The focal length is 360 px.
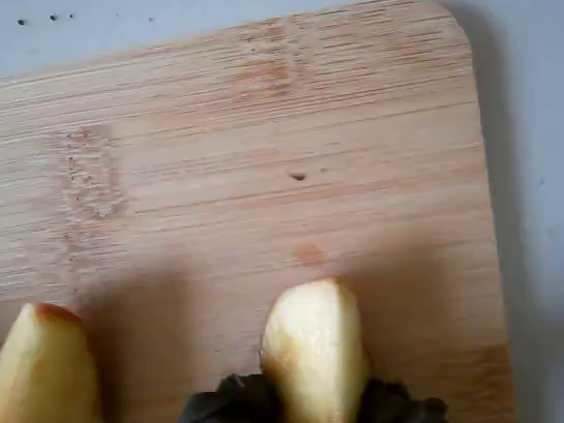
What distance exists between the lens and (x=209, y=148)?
0.370 feet

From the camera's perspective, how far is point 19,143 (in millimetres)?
113

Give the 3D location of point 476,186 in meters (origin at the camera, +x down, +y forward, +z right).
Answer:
(-0.007, 0.112, 0.058)

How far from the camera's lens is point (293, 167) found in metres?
0.11

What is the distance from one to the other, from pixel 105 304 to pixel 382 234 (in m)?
0.09

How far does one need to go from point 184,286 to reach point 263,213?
0.112 ft

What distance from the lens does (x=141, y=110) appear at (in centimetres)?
11.4

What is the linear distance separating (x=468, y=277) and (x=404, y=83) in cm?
6.2

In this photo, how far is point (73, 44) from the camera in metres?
0.12

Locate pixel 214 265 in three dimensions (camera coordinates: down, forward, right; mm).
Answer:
(17, 111, -21)

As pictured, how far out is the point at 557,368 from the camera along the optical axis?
0.368 feet

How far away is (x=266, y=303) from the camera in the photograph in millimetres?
110

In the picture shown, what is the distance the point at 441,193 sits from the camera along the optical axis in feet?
0.37

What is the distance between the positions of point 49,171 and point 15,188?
13 millimetres

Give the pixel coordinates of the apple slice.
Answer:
(314, 349)
